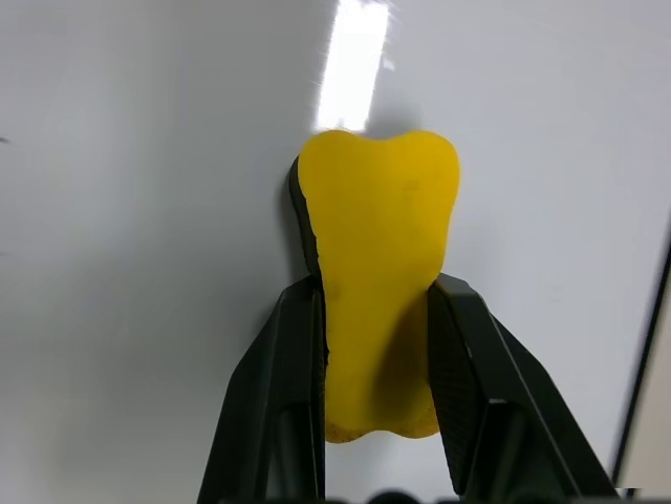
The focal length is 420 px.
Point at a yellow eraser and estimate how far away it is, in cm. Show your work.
Location: (377, 240)
Endpoints: (379, 140), (379, 429)
Apparent size = 429 - 140 = 289 px
Physical size ≈ 6.3 cm
Distance = focal length × physical size / apparent size = 420 × 6.3 / 289 = 9.2 cm
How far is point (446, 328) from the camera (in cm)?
7.7
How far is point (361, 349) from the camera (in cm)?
8.7
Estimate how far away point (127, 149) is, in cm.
9.1
